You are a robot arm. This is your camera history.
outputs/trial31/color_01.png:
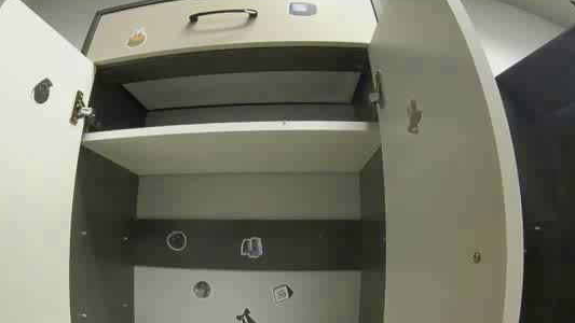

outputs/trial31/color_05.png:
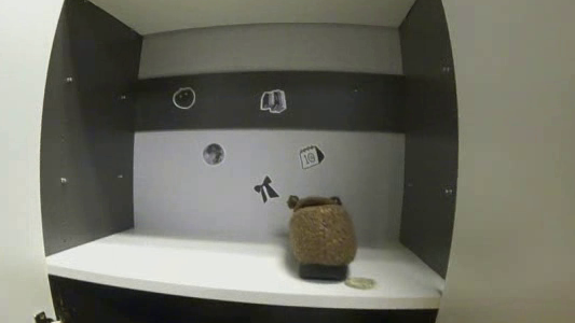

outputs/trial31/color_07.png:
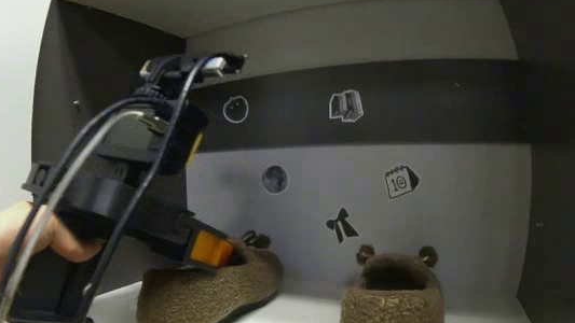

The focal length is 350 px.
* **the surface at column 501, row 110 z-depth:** 35.1 cm
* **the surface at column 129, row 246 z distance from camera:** 42.3 cm
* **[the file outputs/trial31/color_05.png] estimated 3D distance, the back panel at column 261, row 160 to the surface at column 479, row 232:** 40.5 cm
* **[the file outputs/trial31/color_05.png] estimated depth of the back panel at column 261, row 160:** 59.4 cm
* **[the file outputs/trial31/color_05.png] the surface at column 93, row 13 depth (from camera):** 45.2 cm
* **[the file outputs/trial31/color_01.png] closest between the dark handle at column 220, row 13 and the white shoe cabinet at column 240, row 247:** the dark handle
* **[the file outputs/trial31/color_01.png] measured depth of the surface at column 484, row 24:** 197.9 cm
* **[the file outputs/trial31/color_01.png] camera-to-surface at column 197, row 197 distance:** 73.3 cm
